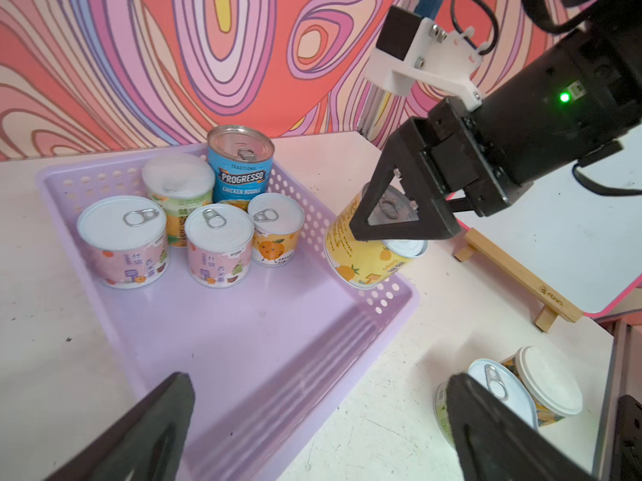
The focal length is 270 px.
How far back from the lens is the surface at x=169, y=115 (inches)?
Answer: 19.1 inches or so.
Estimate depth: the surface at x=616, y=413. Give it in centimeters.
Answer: Looks like 37.1 centimeters.
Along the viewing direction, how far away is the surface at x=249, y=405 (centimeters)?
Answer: Maybe 25.3 centimeters.
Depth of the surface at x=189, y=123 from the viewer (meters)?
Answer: The depth is 0.516 meters.
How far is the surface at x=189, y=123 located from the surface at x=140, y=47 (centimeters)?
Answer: Straight line: 13.1 centimeters.
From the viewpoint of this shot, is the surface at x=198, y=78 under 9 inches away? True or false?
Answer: False.
